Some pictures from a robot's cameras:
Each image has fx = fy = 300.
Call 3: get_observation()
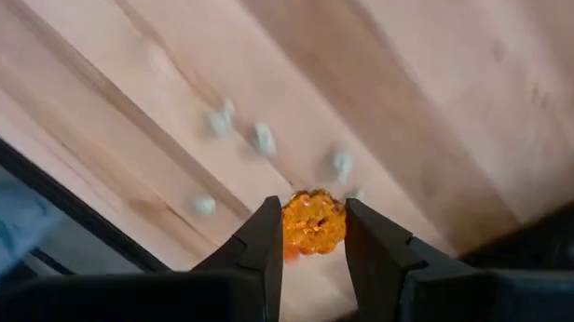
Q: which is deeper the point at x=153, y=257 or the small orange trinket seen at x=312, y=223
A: the point at x=153, y=257
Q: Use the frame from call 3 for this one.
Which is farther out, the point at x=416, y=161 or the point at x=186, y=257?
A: the point at x=186, y=257
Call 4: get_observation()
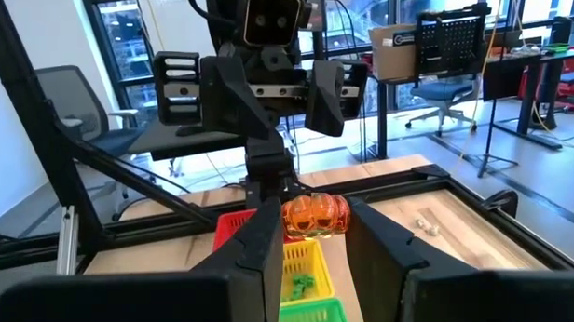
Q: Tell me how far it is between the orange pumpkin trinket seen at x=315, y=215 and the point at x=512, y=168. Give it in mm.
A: around 2883 mm
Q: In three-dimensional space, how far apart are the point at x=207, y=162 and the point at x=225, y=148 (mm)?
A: around 2131 mm
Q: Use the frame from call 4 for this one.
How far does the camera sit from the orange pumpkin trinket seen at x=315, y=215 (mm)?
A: around 96 mm
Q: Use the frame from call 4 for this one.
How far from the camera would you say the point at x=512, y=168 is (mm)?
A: around 2358 mm
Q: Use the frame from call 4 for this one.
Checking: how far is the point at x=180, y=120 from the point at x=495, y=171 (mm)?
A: around 2725 mm
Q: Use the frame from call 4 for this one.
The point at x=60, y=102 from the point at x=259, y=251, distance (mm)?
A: around 2717 mm
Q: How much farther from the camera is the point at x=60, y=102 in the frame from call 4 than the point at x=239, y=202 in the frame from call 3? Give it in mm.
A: 1981 mm
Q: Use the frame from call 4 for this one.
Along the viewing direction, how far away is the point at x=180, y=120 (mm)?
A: around 254 mm
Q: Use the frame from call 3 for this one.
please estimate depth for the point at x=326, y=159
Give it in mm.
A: around 182 mm
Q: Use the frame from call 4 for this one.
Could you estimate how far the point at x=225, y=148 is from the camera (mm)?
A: around 996 mm
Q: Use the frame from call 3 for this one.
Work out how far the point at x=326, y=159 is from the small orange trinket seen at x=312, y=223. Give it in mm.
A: around 86 mm
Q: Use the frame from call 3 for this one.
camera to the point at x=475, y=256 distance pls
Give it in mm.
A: around 198 mm
